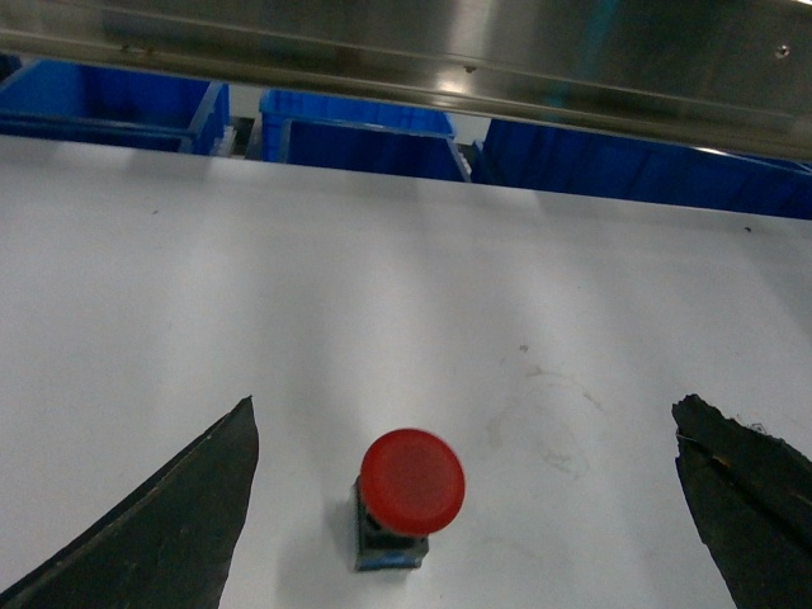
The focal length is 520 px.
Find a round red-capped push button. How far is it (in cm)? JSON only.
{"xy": [412, 478], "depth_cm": 18.1}
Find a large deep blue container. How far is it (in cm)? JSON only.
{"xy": [537, 157], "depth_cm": 78.6}
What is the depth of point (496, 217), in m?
0.418
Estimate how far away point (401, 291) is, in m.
0.344
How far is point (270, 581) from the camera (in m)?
0.217
